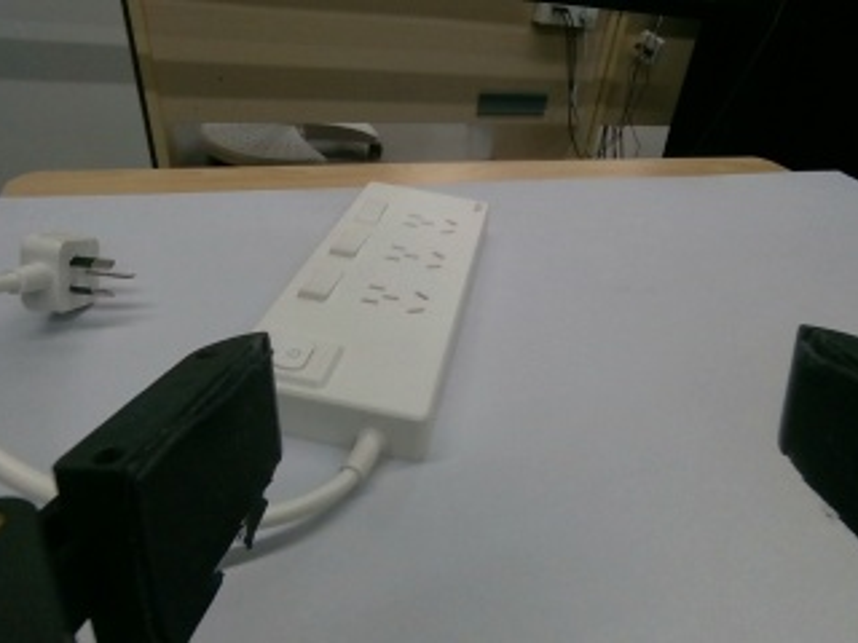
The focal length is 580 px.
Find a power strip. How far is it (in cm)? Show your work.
Position in the image: (360, 320)
Opposite edges: (283, 292), (455, 336)
Apparent span = √((455 - 283)² + (336 - 292)²) = 178 px
Actual span ≈ 8.7 cm
Depth = focal length · actual span / apparent span = 580 · 8.7 / 178 = 28.3 cm
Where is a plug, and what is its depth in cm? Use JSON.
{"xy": [57, 250], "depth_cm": 25.8}
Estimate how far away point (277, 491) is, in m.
0.22
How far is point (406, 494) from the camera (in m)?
0.23
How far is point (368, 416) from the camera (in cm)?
23.2
